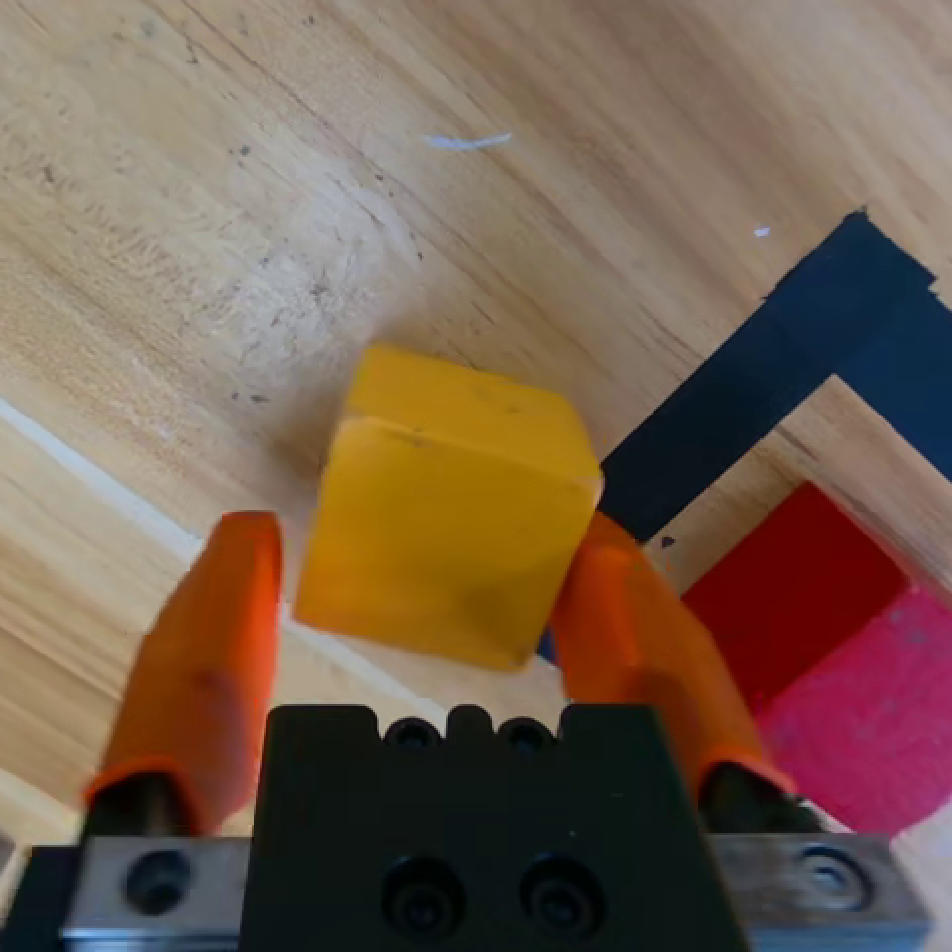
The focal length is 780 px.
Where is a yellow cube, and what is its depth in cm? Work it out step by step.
Position in the image: (463, 476)
Opposite edges: (324, 478), (575, 547)
Span in the image = √((575 - 324)² + (547 - 478)²) = 260 px
True span ≈ 3.9 cm
Depth = focal length · true span / span in the image = 780 · 3.9 / 260 = 11.7 cm
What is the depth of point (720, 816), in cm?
8.6
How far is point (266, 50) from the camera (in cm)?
12.8
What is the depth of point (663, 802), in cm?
7.1
